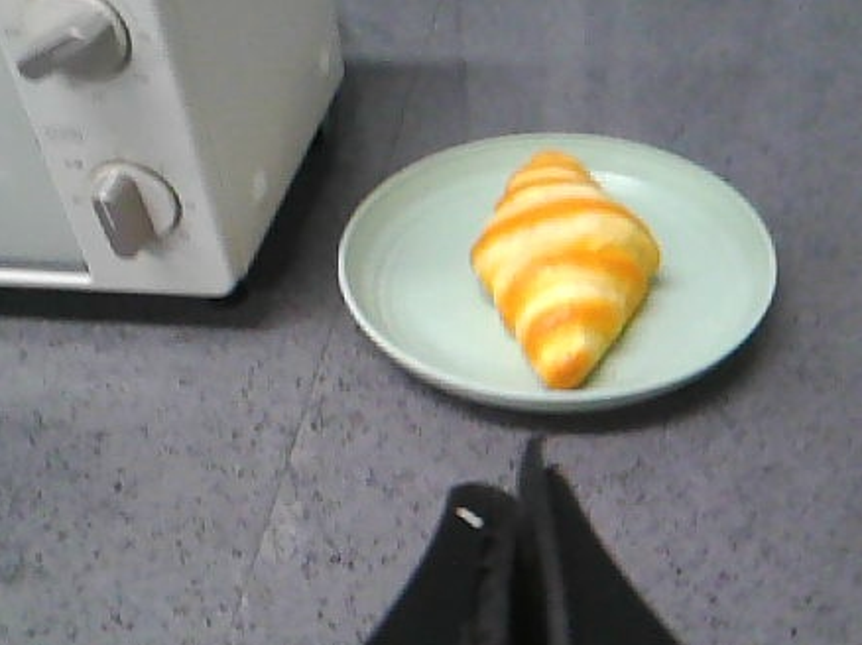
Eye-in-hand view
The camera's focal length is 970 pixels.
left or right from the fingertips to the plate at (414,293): left
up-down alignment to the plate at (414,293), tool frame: 9.1 cm down
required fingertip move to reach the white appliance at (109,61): 14.2 cm left, 2.5 cm up, 25.4 cm forward
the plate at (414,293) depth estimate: 45.5 cm
